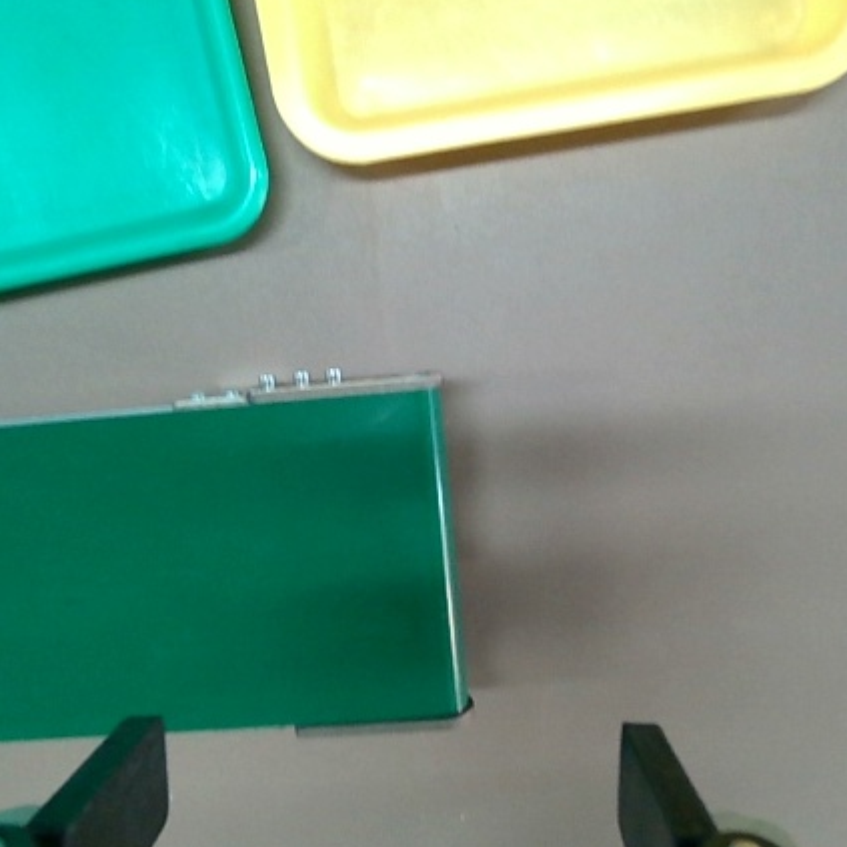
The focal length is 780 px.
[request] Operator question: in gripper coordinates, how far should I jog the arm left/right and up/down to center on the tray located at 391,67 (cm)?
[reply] Left by 1.5cm / up by 21.9cm
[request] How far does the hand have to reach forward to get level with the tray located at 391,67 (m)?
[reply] 0.223m
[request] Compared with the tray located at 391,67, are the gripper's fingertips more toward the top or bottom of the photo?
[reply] Bottom
